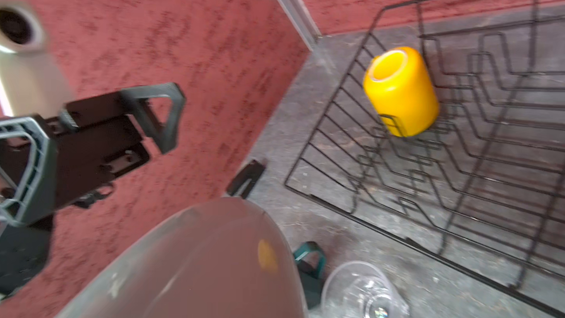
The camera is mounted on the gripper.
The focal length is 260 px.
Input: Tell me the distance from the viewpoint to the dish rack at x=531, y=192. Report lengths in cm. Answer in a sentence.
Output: From the viewpoint of this photo, the dish rack at x=531, y=192 is 30.7 centimeters away.
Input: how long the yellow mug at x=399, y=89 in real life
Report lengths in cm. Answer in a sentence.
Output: The real-world length of the yellow mug at x=399, y=89 comes to approximately 11.8 centimeters.
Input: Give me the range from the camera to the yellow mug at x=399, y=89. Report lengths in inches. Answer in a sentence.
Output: The camera sees the yellow mug at x=399, y=89 at a depth of 13.5 inches.
